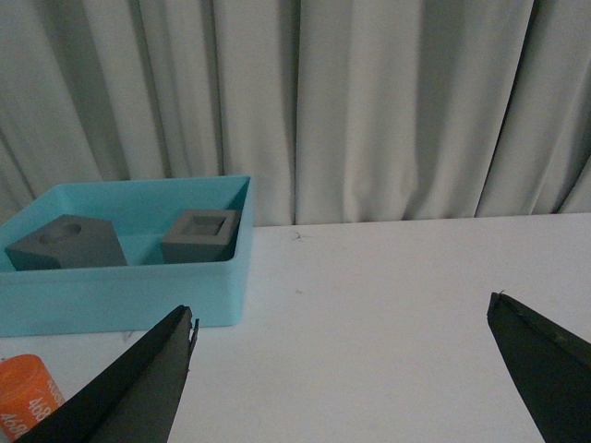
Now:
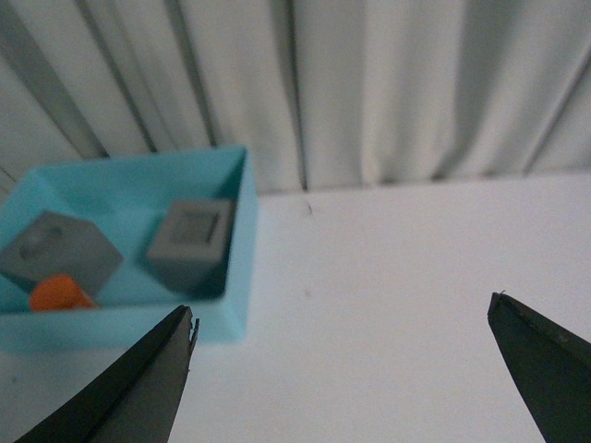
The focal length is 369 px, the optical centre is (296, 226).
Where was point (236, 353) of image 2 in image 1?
[233, 334]
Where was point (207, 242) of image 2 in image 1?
[214, 235]
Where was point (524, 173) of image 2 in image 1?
[473, 215]
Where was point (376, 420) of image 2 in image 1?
[366, 383]
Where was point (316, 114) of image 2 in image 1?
[309, 149]
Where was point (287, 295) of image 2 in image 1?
[280, 294]
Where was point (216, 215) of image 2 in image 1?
[223, 219]
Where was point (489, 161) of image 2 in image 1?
[446, 204]
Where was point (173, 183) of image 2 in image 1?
[181, 205]
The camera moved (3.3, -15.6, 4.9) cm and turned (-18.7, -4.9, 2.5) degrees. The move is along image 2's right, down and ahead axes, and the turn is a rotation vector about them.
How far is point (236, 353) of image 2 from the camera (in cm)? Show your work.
Same point in image 1: (233, 334)
Lens distortion: small
Corrected for the turn = (233, 334) rotated by (18.7, 4.9, -2.5) degrees = (269, 212)
Disparity in y = 212 - 353 = -141 px
Pixels from centre = 212 - 226 = -14 px
Depth = (focal length * move down - pixels from centre * move ahead) / disparity = (369 * (-15.6) - (-14) * 4.9) / (-141) = (-5756.4 - (-68.6)) / (-141) = -5687.8 / (-141) = 40.3 cm
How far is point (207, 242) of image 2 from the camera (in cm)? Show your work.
Same point in image 1: (214, 235)
Lens distortion: small
Corrected for the turn = (214, 235) rotated by (18.7, 4.9, -2.5) degrees = (242, 115)
Disparity in y = 115 - 242 = -127 px
Pixels from centre = 115 - 226 = -111 px
Depth = (focal length * move down - pixels from centre * move ahead) / disparity = (369 * (-15.6) - (-111) * 4.9) / (-127) = (-5756.4 - (-543.9)) / (-127) = -5212.5 / (-127) = 41.0 cm
